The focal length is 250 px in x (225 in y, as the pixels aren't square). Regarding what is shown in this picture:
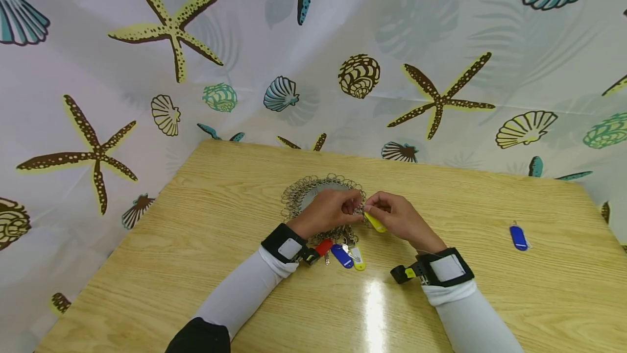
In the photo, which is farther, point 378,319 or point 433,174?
point 433,174

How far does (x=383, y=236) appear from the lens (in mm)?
506

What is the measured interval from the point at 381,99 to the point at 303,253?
0.383m

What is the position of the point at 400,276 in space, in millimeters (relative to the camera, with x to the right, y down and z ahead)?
(150, 189, 417)

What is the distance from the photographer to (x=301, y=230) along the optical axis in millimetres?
409

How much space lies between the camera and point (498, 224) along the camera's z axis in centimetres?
52.1

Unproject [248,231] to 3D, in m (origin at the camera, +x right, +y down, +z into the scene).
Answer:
(-0.136, 0.132, 0.526)

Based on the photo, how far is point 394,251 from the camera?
48.3 centimetres

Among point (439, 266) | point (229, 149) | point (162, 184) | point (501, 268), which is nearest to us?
point (439, 266)

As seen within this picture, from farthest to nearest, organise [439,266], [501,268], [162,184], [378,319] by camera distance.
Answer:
[162,184] > [501,268] > [378,319] > [439,266]

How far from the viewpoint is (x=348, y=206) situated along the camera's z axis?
49.4 centimetres

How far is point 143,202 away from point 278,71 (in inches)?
17.26

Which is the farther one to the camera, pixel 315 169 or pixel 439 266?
pixel 315 169

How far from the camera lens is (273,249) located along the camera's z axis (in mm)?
387

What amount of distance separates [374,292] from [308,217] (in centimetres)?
19.0

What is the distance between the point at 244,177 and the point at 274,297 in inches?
12.65

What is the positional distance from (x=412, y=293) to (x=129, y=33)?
26.35 inches

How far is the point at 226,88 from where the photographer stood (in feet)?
1.922

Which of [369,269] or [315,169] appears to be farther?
[315,169]

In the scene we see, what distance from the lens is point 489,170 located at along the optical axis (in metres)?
0.618

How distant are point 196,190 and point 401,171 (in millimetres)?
516

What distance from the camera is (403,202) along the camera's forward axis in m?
0.429

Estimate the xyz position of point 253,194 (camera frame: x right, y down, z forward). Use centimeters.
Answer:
(-14.1, 4.9, 59.7)
